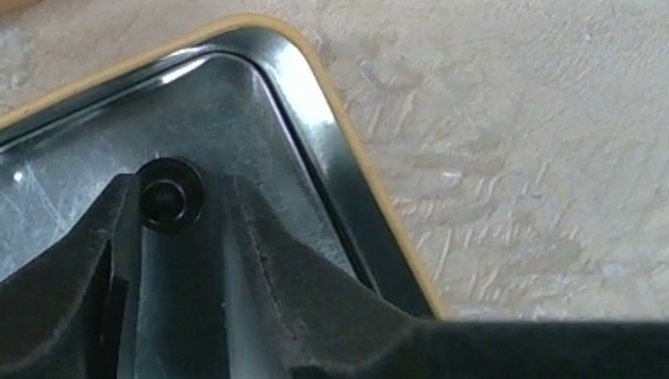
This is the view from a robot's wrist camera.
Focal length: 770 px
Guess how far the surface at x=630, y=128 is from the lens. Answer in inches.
approximately 7.4 inches
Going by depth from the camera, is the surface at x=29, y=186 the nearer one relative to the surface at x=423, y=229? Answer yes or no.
yes
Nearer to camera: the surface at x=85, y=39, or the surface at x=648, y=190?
the surface at x=85, y=39
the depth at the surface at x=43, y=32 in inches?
approximately 6.2 inches
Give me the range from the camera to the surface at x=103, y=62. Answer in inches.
approximately 6.3 inches
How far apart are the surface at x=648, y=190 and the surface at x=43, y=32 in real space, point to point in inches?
approximately 5.5 inches
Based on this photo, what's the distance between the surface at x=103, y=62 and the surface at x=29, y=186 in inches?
approximately 1.2 inches
